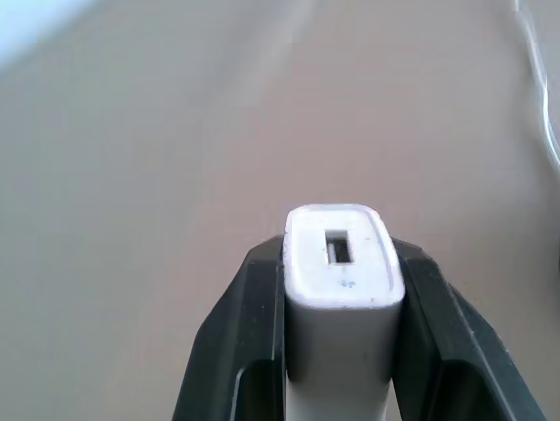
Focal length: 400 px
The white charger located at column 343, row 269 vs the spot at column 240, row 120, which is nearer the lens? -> The white charger located at column 343, row 269.
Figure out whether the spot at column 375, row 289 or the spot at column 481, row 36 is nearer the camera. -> The spot at column 375, row 289.
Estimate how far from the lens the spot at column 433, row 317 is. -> 2.5 inches.
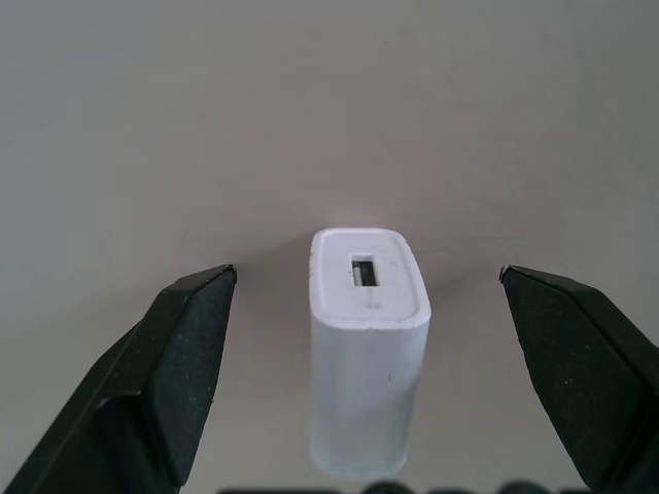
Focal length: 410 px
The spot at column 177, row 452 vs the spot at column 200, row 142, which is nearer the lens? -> The spot at column 177, row 452.
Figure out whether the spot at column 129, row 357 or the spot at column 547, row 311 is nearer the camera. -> The spot at column 129, row 357.
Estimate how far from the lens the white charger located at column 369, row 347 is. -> 3.1 inches.
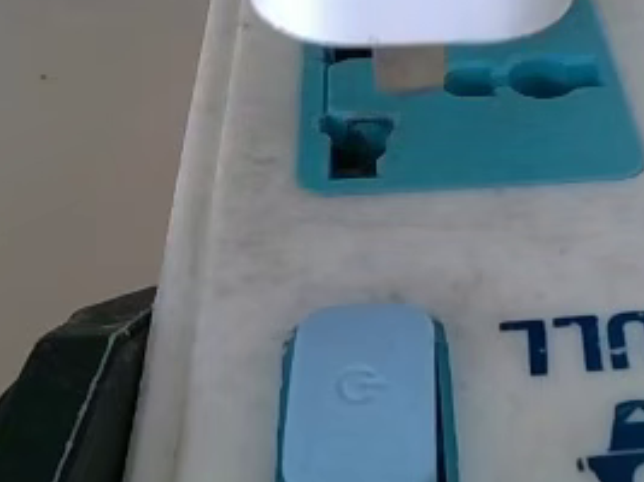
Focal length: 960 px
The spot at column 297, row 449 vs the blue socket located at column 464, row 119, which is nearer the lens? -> The spot at column 297, row 449.
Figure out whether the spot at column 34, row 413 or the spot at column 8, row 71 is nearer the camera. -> The spot at column 34, row 413.
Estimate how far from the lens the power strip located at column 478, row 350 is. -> 3.0 inches.
